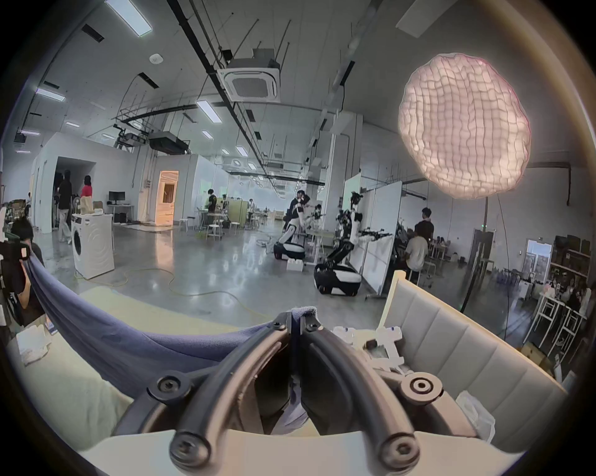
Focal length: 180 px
depth check: the point at column 350, row 97 vs the point at column 246, row 208, which is farther
point at column 246, row 208
How far off is the point at column 189, row 136 from whoever took this picture in feet? Digits only.
17.6
Out of the point at column 353, row 293 and the point at column 338, row 322, which is closer in?
point at column 338, row 322
Report the point-to-point distance between the point at column 282, row 168 and the point at column 146, row 292. Report lengths in feet. Digits only.
21.5
For the point at column 146, row 292 and the point at column 282, row 168, whose distance to the camera is larger?
point at column 282, row 168
Distance between the point at column 353, row 293 and the point at column 189, row 136 please
Report lengths in feet. Digits only.
24.9
Can you estimate how far the point at column 350, row 97 is from the point at column 246, row 208 in feet? Digits only.
16.9
